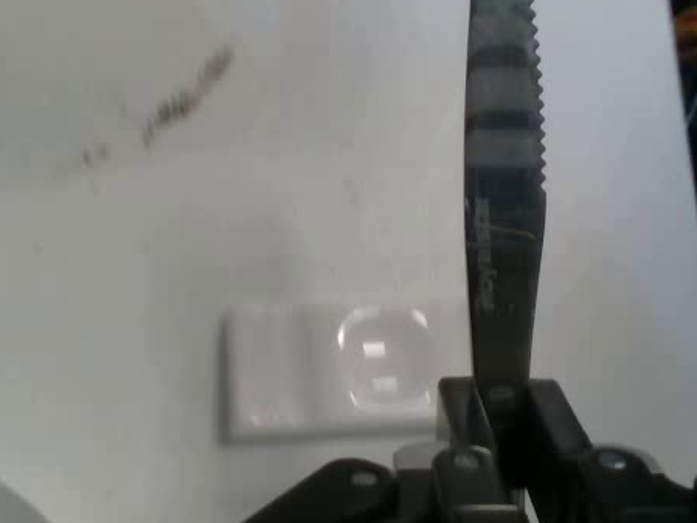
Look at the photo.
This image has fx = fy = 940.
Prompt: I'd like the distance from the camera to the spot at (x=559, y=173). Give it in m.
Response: About 0.348 m

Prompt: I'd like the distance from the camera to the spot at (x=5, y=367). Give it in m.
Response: About 0.304 m

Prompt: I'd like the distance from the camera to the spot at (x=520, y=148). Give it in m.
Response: About 0.178 m

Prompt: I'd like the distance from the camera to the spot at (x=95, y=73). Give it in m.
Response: About 0.327 m

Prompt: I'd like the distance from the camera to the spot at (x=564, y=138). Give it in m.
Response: About 0.351 m

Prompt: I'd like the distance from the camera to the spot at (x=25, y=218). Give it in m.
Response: About 0.314 m

